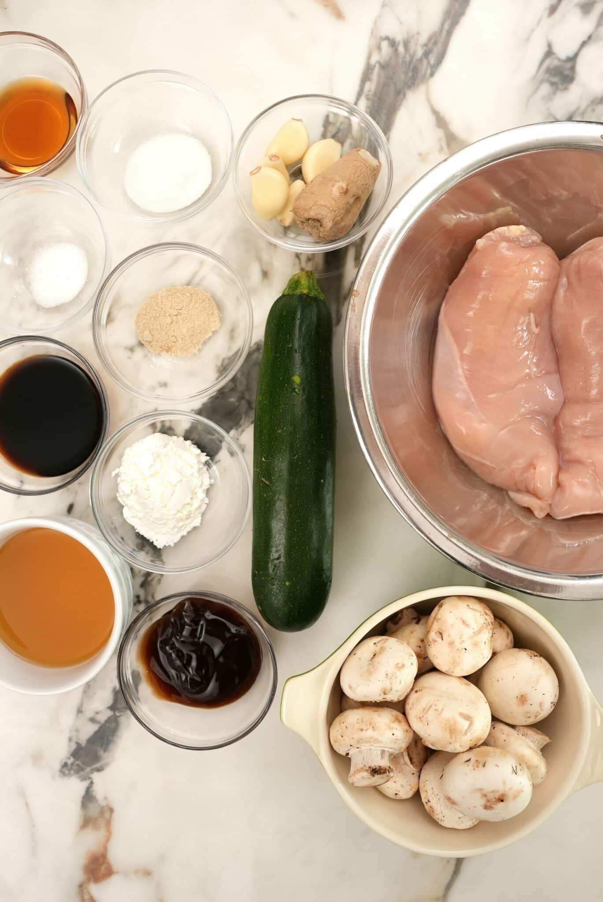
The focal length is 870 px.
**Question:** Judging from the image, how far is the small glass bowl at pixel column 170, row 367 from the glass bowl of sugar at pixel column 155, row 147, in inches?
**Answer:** 5.2 inches.

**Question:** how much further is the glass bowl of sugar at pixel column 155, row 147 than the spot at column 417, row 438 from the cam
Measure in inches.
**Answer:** 2.7 inches.

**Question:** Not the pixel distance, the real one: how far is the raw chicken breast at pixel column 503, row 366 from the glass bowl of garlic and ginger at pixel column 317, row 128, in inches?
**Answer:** 7.4 inches.

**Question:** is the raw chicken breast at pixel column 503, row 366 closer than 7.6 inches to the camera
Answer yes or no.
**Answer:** No.

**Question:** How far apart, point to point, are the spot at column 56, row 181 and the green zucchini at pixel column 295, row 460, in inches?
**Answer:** 8.8 inches.

